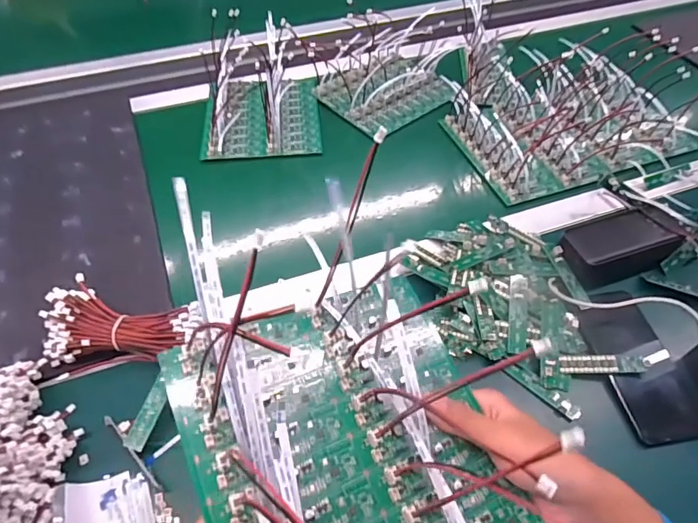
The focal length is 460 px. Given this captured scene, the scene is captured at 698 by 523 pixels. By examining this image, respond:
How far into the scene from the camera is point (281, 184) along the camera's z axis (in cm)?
64.9

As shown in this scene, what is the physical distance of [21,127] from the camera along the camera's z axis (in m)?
0.682

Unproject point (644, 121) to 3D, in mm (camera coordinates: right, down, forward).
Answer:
(410, -195, 649)

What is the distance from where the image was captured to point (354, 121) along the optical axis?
70.2 centimetres

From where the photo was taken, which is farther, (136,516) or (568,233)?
(568,233)

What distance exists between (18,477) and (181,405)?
20.8 centimetres

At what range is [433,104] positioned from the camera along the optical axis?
2.372 feet

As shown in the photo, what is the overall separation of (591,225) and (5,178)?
0.732 meters

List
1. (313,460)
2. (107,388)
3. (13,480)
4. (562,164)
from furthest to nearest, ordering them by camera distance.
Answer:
1. (562,164)
2. (107,388)
3. (13,480)
4. (313,460)

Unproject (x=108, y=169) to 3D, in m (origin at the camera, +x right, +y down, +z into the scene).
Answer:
(-0.330, -0.126, 0.633)

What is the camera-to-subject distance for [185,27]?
4.005ft

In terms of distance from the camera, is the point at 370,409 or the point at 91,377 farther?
the point at 91,377

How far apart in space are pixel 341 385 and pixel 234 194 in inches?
16.06

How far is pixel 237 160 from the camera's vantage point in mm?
664

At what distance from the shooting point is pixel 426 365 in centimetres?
31.0

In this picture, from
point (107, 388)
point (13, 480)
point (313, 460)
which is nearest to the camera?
point (313, 460)

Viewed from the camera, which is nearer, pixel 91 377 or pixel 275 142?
pixel 91 377

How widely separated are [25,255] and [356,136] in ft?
1.480

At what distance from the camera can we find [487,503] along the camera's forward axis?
0.272 metres

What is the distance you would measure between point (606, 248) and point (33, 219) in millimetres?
669

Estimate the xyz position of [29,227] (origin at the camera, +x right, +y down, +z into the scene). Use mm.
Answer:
(-392, -42, 565)

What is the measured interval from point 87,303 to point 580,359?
48.7 cm

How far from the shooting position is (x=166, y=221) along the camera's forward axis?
58.1cm
